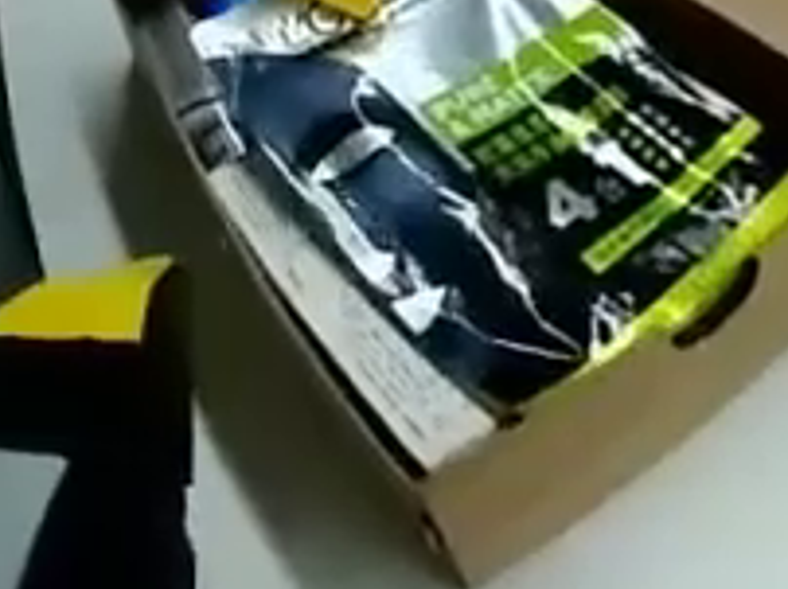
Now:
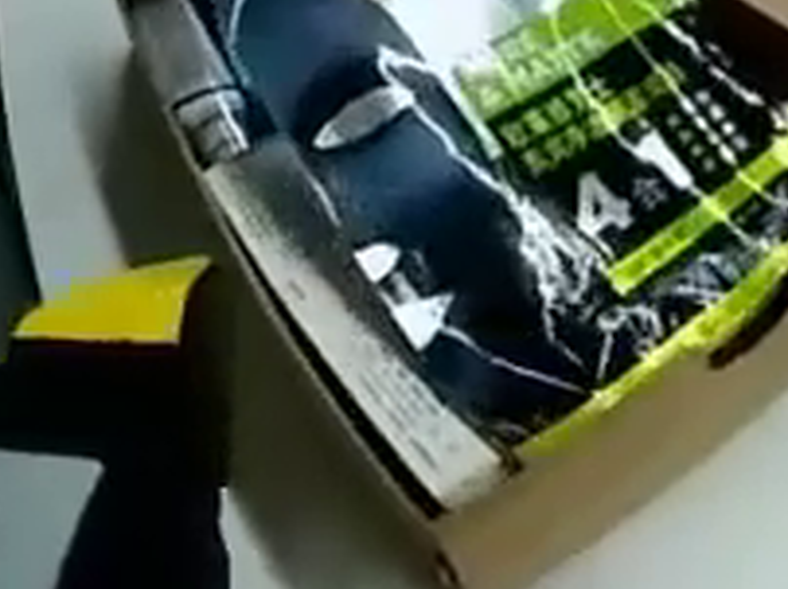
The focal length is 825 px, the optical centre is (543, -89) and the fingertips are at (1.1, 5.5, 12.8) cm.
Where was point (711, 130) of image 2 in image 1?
[660, 136]
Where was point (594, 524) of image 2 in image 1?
[576, 503]
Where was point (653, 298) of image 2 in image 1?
[625, 278]
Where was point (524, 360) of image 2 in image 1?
[518, 338]
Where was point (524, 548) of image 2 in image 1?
[511, 514]
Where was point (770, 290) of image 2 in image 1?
[729, 276]
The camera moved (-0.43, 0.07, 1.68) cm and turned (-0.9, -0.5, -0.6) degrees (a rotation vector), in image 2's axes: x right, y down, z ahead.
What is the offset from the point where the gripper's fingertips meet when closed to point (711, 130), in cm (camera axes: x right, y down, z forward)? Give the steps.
In image 1: (660, 136)
Lens distortion: too large to triangulate
Estimated depth ~ 20.0 cm
Right of the camera ~ 4.3 cm
Down from the camera ~ 5.6 cm
Offset = (right, down, depth) - fingertips = (4.3, 5.6, 20.0) - (1.1, 5.5, 12.8) = (3.2, 0.1, 7.2) cm
Between the fingers? no
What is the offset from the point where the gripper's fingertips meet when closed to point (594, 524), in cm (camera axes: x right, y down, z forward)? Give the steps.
In image 1: (576, 503)
Lens distortion: too large to triangulate
Estimated depth ~ 15.8 cm
Right of the camera ~ 1.2 cm
Down from the camera ~ 14.8 cm
Offset = (right, down, depth) - fingertips = (1.2, 14.8, 15.8) - (1.1, 5.5, 12.8) = (0.1, 9.3, 3.0) cm
Between the fingers? no
